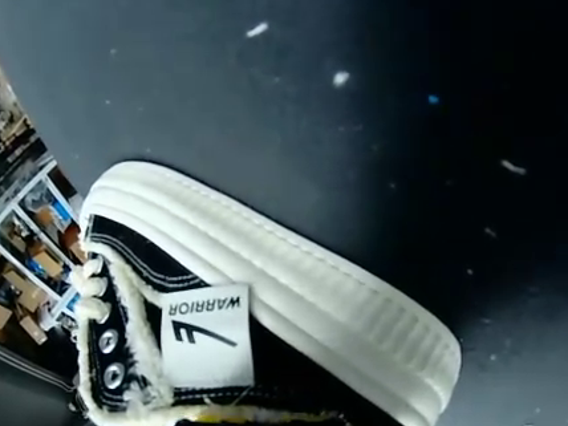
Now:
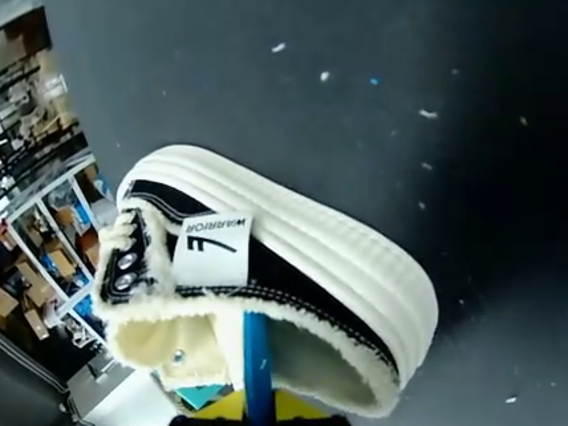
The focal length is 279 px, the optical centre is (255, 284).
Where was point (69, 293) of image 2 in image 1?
[60, 292]
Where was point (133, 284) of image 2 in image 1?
[124, 384]
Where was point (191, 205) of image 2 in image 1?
[166, 262]
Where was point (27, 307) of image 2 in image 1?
[21, 315]
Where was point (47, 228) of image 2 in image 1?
[28, 232]
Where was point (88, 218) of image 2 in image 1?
[67, 214]
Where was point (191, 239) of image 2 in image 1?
[177, 325]
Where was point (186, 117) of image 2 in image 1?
[142, 135]
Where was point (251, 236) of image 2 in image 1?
[250, 320]
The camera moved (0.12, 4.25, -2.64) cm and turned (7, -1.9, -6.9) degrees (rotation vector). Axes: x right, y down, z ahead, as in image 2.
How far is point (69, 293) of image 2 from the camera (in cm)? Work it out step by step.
Same point in image 1: (60, 292)
Lens distortion: too large to triangulate
Depth ~ 254.8 cm
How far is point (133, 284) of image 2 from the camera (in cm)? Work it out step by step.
Same point in image 1: (124, 384)
Lens distortion: too large to triangulate
Depth ~ 11.6 cm
